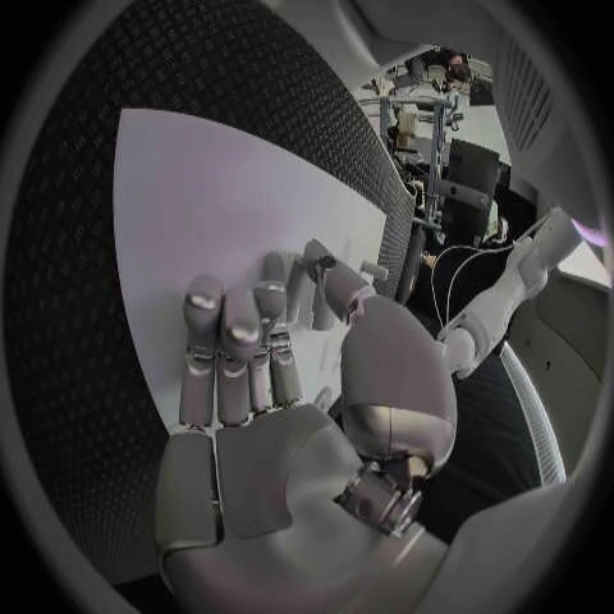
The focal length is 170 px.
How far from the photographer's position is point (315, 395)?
0.986ft

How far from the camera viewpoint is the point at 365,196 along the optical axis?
23.0cm

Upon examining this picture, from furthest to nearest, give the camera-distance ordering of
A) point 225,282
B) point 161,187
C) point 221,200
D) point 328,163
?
1. point 328,163
2. point 225,282
3. point 221,200
4. point 161,187

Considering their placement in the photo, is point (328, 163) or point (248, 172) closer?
point (248, 172)

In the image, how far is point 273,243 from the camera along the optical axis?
13.5 cm

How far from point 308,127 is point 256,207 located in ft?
0.262

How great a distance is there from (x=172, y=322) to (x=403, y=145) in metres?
1.447

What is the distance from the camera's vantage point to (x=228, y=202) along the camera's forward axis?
97mm

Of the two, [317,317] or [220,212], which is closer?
[220,212]

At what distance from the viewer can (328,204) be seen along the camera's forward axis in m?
0.171

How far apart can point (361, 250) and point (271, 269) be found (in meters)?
0.175

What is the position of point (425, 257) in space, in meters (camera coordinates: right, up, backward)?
(1.191, 0.373, -1.417)

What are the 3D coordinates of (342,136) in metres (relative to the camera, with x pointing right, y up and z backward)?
(0.043, 0.152, -0.155)

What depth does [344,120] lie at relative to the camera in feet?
0.491

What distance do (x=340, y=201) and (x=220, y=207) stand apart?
14.3 cm

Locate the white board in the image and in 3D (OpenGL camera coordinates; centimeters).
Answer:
(192, 191), at (-6.4, 5.3, -7.8)

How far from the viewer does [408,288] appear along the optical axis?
1368 mm

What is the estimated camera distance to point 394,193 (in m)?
0.334
